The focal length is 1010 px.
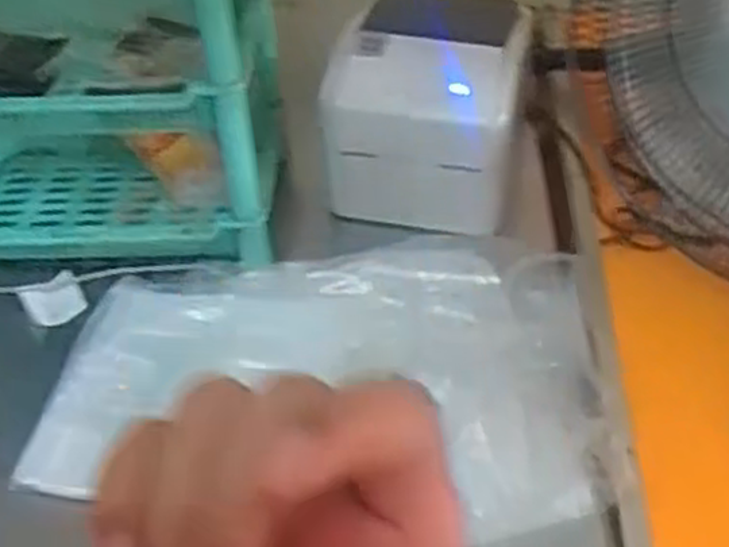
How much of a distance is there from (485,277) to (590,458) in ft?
0.65

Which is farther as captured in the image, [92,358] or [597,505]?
[92,358]

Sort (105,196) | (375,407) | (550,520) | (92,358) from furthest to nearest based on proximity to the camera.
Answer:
1. (105,196)
2. (92,358)
3. (550,520)
4. (375,407)

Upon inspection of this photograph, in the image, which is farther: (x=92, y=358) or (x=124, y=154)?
(x=124, y=154)

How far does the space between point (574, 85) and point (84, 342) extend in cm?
62.6

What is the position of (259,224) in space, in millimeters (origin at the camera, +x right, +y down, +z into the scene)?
(-90, -43, 901)

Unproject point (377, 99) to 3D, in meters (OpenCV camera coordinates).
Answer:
(0.012, -0.158, 0.910)

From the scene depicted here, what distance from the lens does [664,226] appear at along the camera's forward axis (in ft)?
3.00

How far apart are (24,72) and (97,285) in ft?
0.65

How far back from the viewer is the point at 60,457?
79.1cm

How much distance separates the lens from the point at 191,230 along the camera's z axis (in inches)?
35.90

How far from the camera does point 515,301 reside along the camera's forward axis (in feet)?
2.89

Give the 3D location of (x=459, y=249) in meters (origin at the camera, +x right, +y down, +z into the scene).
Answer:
(0.086, -0.022, 0.896)

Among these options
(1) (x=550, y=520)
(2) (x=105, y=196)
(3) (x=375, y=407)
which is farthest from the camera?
(2) (x=105, y=196)

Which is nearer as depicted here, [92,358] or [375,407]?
[375,407]

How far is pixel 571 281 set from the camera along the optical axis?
883mm

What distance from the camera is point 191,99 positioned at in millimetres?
830

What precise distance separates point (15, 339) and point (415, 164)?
37.4cm

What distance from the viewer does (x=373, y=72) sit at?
922 mm

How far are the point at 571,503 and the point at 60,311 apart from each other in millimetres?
468

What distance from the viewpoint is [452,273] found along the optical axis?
2.918 ft

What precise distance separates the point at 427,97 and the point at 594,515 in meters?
0.40

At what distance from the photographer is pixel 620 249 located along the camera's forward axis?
943 millimetres
